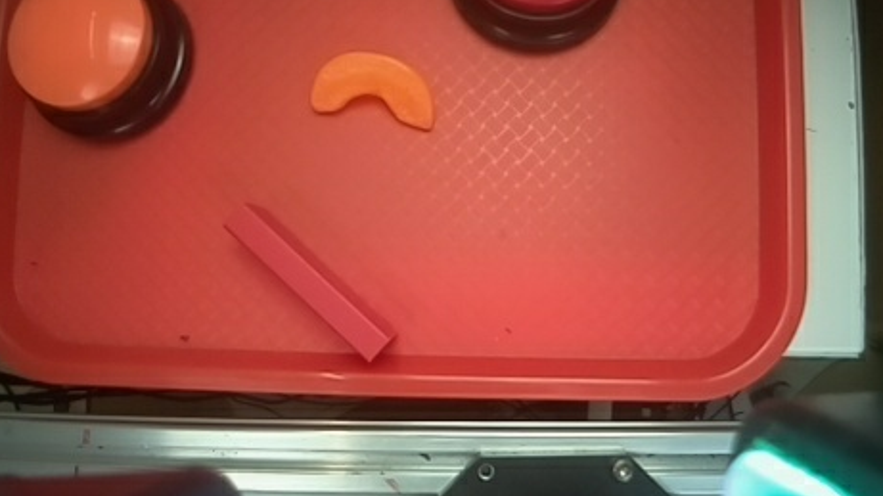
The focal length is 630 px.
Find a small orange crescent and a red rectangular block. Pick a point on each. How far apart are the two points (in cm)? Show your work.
Small orange crescent: at (374, 89), depth: about 31.3 cm
Red rectangular block: at (307, 280), depth: about 29.1 cm
Gap in the image plane: about 9.9 cm
Depth gap = 31.3 - 29.1 = 2.2 cm
Distance = sqrt(gap in the image plane^2 + depth gap^2) = sqrt(9.9^2 + 2.2^2) = 10.1 cm
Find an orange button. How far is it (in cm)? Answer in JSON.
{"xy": [90, 45], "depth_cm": 29.0}
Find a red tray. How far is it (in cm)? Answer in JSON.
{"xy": [682, 288], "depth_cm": 31.6}
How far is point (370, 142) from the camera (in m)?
0.317
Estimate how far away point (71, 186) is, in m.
0.314
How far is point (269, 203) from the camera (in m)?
0.314
